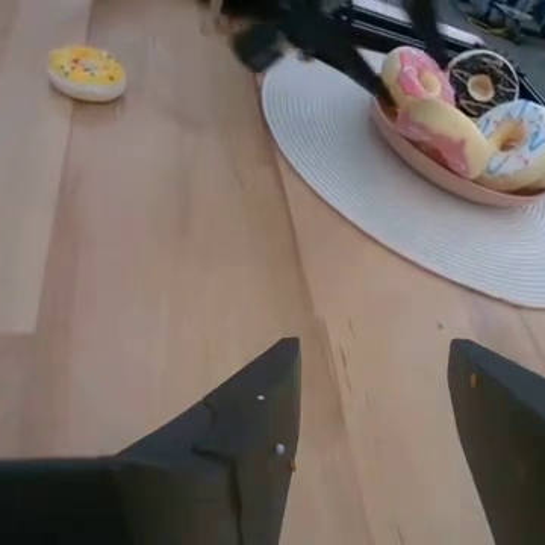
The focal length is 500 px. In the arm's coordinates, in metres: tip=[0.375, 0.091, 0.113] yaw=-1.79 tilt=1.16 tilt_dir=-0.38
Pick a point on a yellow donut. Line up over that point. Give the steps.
Yellow donut: pixel (85, 70)
Where the gripper would land: (250, 537)
Gap right in the image ≈ -0.149 m
Gap up in the image ≈ 0.261 m
Image right, in the arm's axes = (cos(yaw), sin(yaw)) = (cos(-1.79), sin(-1.79)) = (-0.217, -0.976)
Image up, in the arm's axes = (-sin(yaw), cos(yaw)) = (0.976, -0.217)
Move = gap right · image right + gap up · image up = -0.149 · (-0.217, -0.976) + 0.261 · (0.976, -0.217) = (0.287, 0.089) m
Target = tip + move = (0.375, 0.091) + (0.287, 0.089) = (0.662, 0.180) m
Length of the move = √(0.287² + 0.089²) = 0.300 m
Lined up to begin with (within 0.02 m)? 0.300 ≥ 0.02, so no
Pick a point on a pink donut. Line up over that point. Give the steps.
Pink donut: pixel (415, 77)
Where the gripper would land: (250, 537)
Gap right in the image ≈ 0.089 m
Gap up in the image ≈ 0.365 m
Image right, in the arm's axes = (cos(yaw), sin(yaw)) = (cos(-1.79), sin(-1.79)) = (-0.217, -0.976)
Image up, in the arm's axes = (-sin(yaw), cos(yaw)) = (0.976, -0.217)
Move = gap right · image right + gap up · image up = 0.089 · (-0.217, -0.976) + 0.365 · (0.976, -0.217) = (0.337, -0.166) m
Target = tip + move = (0.375, 0.091) + (0.337, -0.166) = (0.712, -0.075) m
Length of the move = √(0.337² + (-0.166)²) = 0.376 m
Lined up to begin with (within 0.02 m)? 0.376 ≥ 0.02, so no
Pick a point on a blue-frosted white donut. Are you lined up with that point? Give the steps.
Blue-frosted white donut: pixel (518, 127)
Where the gripper would land: (250, 537)
Gap right in the image ≈ 0.177 m
Gap up in the image ≈ 0.320 m
Image right, in the arm's axes = (cos(yaw), sin(yaw)) = (cos(-1.79), sin(-1.79)) = (-0.217, -0.976)
Image up, in the arm's axes = (-sin(yaw), cos(yaw)) = (0.976, -0.217)
Move = gap right · image right + gap up · image up = 0.177 · (-0.217, -0.976) + 0.320 · (0.976, -0.217) = (0.274, -0.242) m
Target = tip + move = (0.375, 0.091) + (0.274, -0.242) = (0.649, -0.151) m
Length of the move = √(0.274² + (-0.242)²) = 0.366 m
Lined up (within 0.02 m)? 0.366 ≥ 0.02, so no
